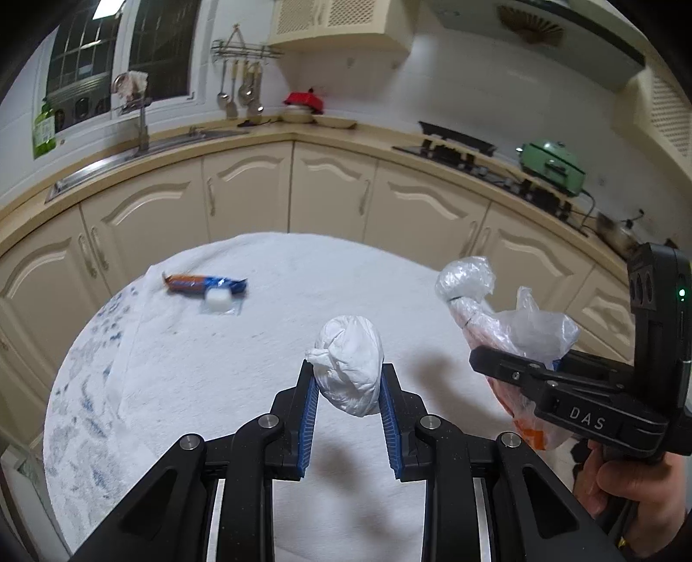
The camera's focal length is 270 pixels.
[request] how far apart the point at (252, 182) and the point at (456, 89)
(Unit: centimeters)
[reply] 107.4 centimetres.
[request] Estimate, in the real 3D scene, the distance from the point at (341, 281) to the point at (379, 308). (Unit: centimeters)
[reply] 6.4 centimetres.
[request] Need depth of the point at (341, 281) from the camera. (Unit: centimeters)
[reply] 35.5 centimetres.
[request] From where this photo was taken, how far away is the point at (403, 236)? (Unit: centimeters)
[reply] 98.1 centimetres.
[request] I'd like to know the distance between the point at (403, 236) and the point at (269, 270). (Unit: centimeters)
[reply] 71.5 centimetres.
